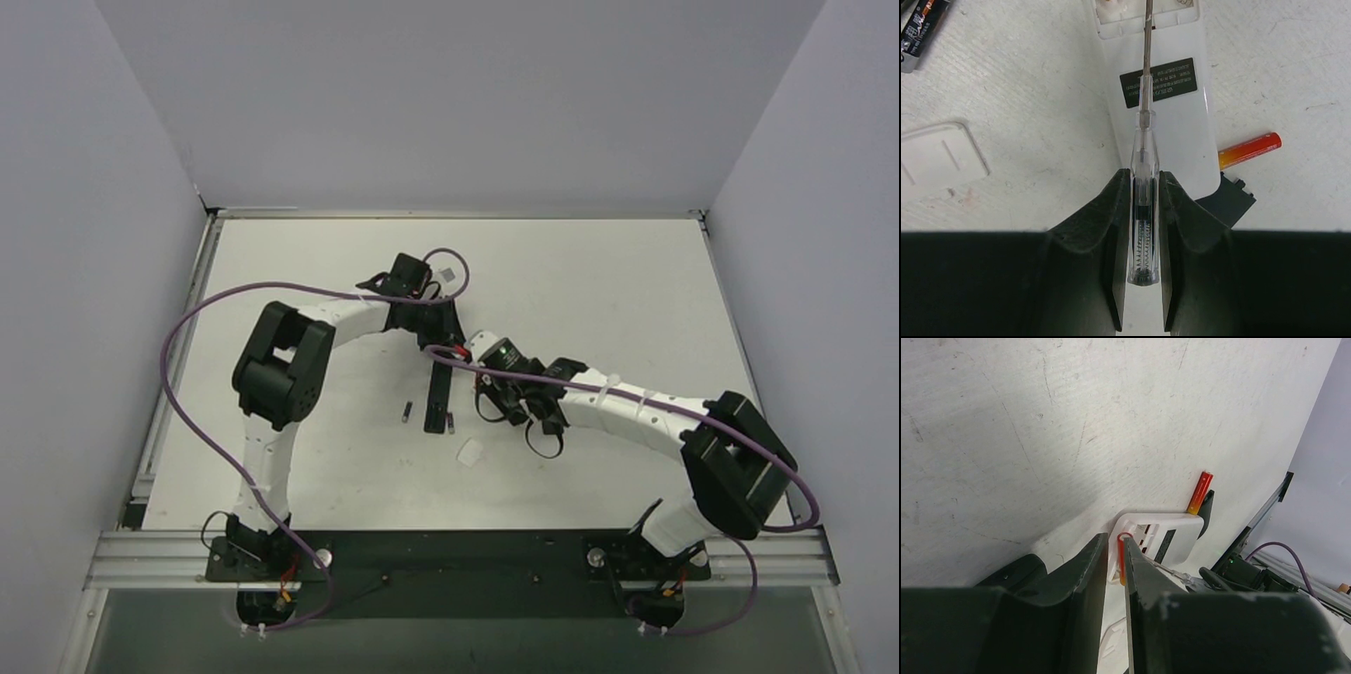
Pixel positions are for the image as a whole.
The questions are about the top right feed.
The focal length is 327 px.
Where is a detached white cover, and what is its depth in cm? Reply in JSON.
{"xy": [934, 161], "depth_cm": 16.4}
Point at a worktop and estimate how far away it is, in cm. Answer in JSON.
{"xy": [1318, 39], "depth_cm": 18.8}
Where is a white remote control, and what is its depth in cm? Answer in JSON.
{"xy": [1165, 119], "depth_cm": 16.5}
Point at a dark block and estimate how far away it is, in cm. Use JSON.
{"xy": [1234, 194], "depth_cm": 20.6}
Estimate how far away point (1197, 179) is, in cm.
18.2
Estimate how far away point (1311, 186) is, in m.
0.23
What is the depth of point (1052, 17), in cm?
15.4
